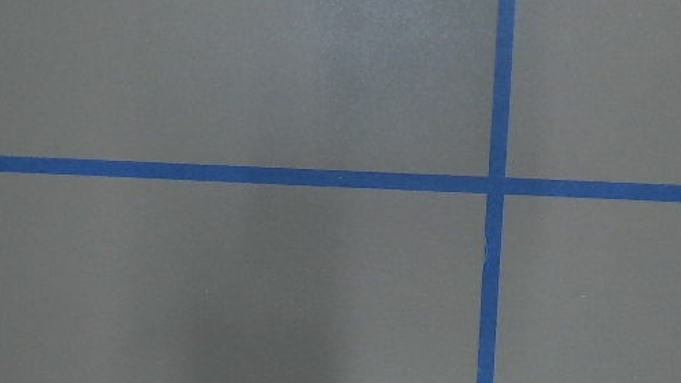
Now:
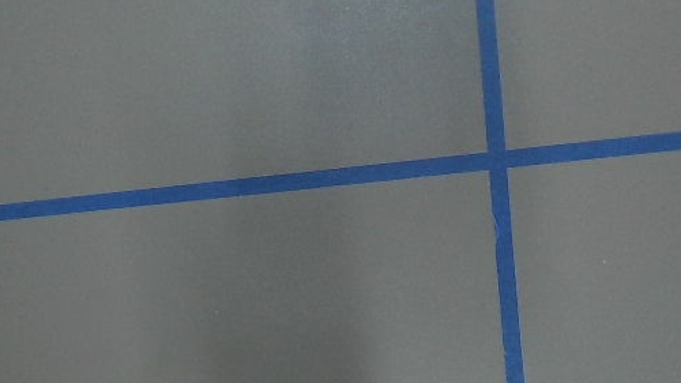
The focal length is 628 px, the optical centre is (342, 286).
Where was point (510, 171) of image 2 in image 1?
[506, 197]
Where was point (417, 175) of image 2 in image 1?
[418, 188]
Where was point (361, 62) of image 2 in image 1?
[381, 73]
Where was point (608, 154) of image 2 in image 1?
[599, 196]
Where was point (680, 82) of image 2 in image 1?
[675, 138]
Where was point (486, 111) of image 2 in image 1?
[492, 138]
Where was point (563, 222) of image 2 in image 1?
[549, 254]
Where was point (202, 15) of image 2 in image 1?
[234, 5]
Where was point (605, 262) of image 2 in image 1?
[583, 297]
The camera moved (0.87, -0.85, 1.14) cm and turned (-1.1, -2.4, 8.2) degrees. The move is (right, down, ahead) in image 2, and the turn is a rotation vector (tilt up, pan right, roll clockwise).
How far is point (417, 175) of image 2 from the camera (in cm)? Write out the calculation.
In image 1: (418, 188)
Lens distortion: small
With the camera's turn undone = (418, 188) rotated by (1.1, 2.4, -8.2) degrees = (429, 163)
Parallax in x = 429 − 417 = 12 px
Pixels from centre = 429 − 342 = 87 px
Depth = (focal length × move right − pixels from centre × move ahead) ÷ parallax = (628 × 0.87 − 87 × 1.14) ÷ 12 = (546.36 − 99.18) ÷ 12 = 447.18 ÷ 12 = 37.3 cm
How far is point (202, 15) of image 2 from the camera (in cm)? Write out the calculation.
In image 1: (234, 5)
Lens distortion: small
With the camera's turn undone = (234, 5) rotated by (1.1, 2.4, -8.2) degrees = (220, 9)
Parallax in x = 220 − 202 = 18 px
Pixels from centre = 220 − 342 = -122 px
Depth = (focal length × move right − pixels from centre × move ahead) ÷ parallax = (628 × 0.87 − (-122) × 1.14) ÷ 18 = (546.36 − (-139.08)) ÷ 18 = 685.44 ÷ 18 = 38.1 cm
